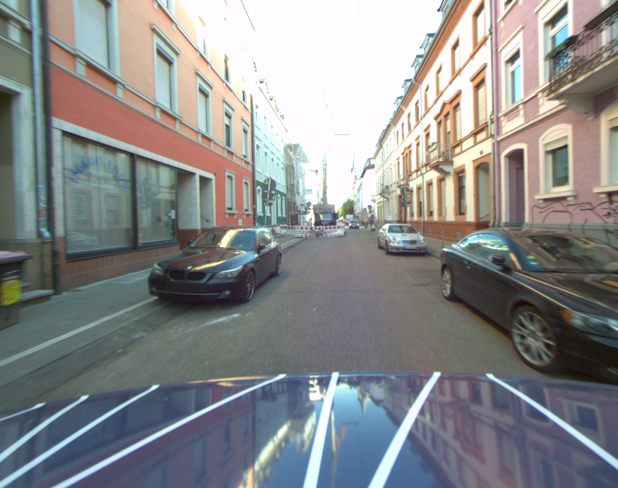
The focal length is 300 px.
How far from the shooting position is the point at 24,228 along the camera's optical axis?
6.03m

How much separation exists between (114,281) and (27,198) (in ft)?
9.40

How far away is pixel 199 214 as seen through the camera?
13.1m

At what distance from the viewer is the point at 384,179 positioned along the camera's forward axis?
133 feet

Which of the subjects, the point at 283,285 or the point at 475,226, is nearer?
the point at 283,285

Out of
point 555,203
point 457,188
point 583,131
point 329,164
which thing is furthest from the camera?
point 329,164

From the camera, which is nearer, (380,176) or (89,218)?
(89,218)

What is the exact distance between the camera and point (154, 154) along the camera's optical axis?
384 inches

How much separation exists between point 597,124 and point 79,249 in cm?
1230

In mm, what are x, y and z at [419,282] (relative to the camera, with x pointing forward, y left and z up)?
(7631, -2913, -994)

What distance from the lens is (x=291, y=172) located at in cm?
3534

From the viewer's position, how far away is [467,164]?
13439 mm

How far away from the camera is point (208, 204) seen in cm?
1398

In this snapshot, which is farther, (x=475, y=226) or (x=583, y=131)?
(x=475, y=226)

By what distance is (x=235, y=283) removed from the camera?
225 inches

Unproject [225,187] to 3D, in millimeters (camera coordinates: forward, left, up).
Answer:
(15405, 4092, 2864)

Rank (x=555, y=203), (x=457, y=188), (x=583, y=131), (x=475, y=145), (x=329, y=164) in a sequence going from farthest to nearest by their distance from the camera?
(x=329, y=164), (x=457, y=188), (x=475, y=145), (x=555, y=203), (x=583, y=131)

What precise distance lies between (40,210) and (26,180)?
0.59 meters

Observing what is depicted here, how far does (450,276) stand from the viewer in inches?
203

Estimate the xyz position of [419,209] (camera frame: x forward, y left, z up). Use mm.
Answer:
(23106, -8911, 2779)

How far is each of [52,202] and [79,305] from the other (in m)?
2.15

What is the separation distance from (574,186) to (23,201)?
12.1m

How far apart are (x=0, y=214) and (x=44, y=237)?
716 millimetres
